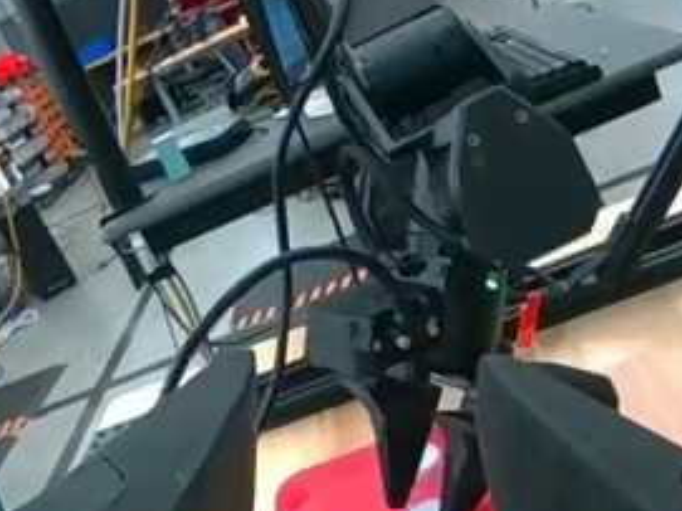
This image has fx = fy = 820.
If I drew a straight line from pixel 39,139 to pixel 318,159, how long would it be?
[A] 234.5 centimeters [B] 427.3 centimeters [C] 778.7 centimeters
[B] 427.3 centimeters
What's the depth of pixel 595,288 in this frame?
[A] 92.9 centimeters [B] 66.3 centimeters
[B] 66.3 centimeters
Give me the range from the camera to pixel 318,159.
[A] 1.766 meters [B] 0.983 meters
[B] 0.983 meters
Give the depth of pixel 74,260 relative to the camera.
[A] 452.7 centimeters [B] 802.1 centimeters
[A] 452.7 centimeters
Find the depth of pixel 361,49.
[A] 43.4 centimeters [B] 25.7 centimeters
[A] 43.4 centimeters
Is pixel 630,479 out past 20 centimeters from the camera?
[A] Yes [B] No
[B] No
